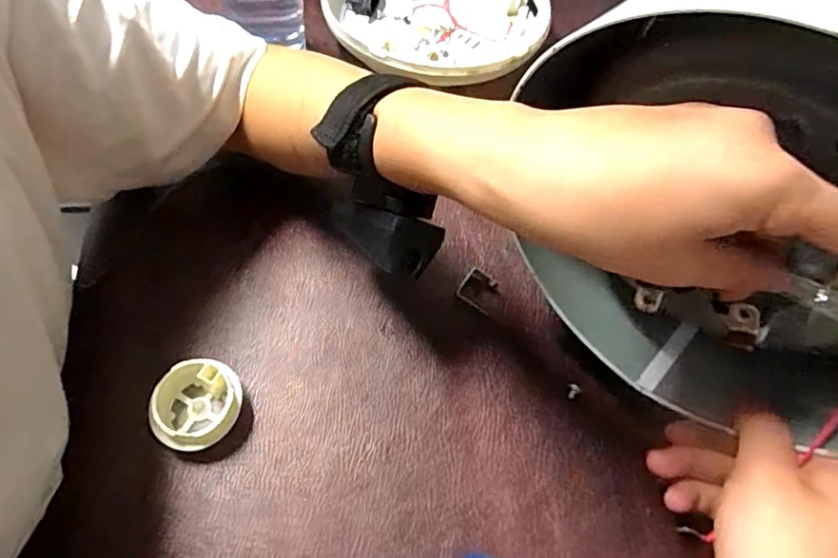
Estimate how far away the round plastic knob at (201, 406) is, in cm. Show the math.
Edge pixels: (148, 405), (244, 405)
Actual size ≈ 5.2 cm
Size in the image = 244 - 148 = 96 px
Focal length ≈ 560 px
Distance from the camera = focal length × actual size / size in the image = 560 × 5.2 / 96 = 30.3 cm
